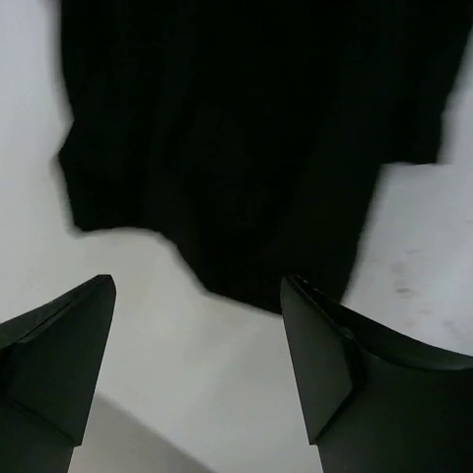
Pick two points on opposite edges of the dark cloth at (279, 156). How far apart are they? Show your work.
Physical size ≈ 21.9 cm
Edge pixels: (59, 156), (436, 156)
Size in pixels = 436 - 59 = 377 px
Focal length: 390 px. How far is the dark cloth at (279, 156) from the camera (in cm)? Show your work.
Distance from the camera = focal length · physical size / size in pixels = 390 · 21.9 / 377 = 22.7 cm
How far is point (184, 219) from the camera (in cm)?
24.4
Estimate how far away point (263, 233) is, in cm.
23.2
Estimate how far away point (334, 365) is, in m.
0.087
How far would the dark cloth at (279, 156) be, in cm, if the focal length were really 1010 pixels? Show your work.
Distance from the camera = focal length · physical size / size in pixels = 1010 · 21.9 / 377 = 58.7 cm
